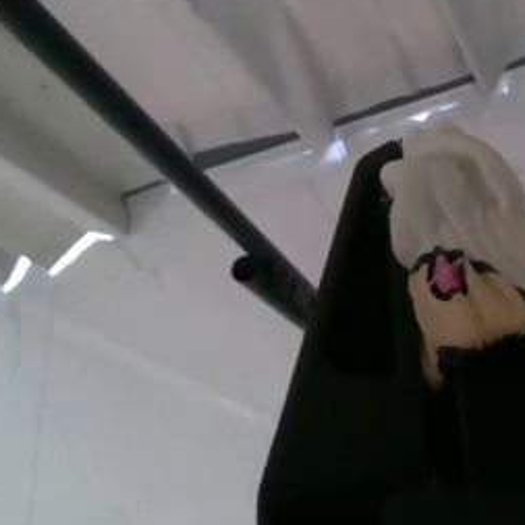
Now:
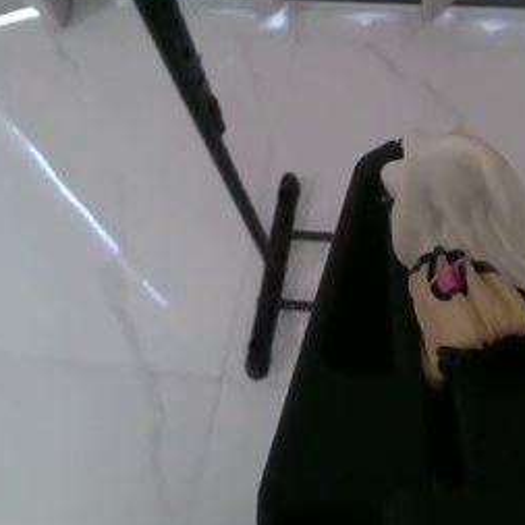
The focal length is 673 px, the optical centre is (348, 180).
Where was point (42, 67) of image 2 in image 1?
[124, 283]
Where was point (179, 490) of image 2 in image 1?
out of view
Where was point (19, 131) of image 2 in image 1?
[126, 359]
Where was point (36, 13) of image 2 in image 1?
[98, 235]
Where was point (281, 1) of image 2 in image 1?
[331, 130]
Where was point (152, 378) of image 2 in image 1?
out of view
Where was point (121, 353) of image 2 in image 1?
out of view
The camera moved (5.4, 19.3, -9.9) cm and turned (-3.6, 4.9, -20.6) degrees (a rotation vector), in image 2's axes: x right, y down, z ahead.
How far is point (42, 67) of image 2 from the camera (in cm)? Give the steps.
In image 1: (124, 283)
Lens distortion: small
Corrected for the turn = (124, 283) rotated by (3.6, -4.9, 20.6) degrees = (45, 146)
Disparity in y = 146 - 67 = 79 px
Pixels from centre = 146 - 180 = -34 px
Depth = (focal length · move down - pixels from centre · move ahead) / disparity = (673 · 19.3 - (-34) · (-9.9)) / 79 = (12988.9 - 336.6) / 79 = 12652.3 / 79 = 160.2 cm
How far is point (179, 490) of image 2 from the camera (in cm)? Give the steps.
In image 1: out of view, so can't triangulate
Estimated depth ≈ 109.8 cm
